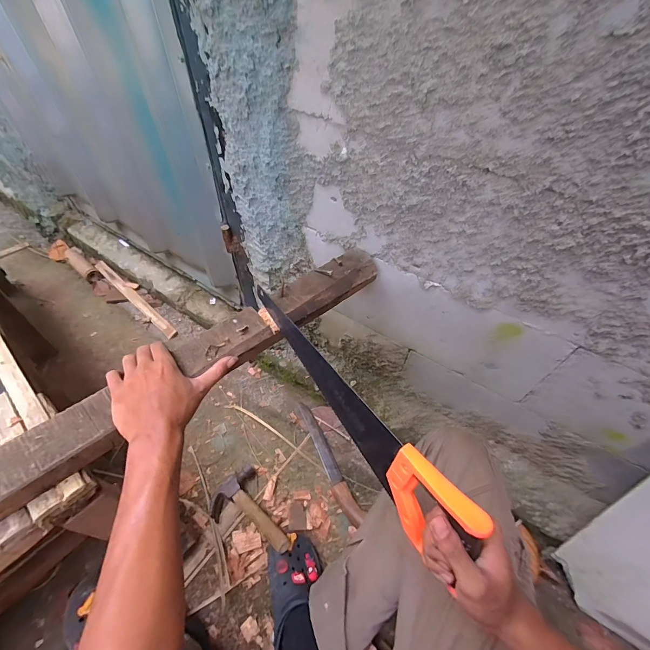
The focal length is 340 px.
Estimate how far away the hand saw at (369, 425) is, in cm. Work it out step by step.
Endpoints: (257, 295), (492, 532)
Actual span ≈ 40.5 cm
Apparent span = √((492 - 257)² + (532 - 295)²) = 334 px
Depth = focal length · actual span / apparent span = 340 · 40.5 / 334 = 41.2 cm
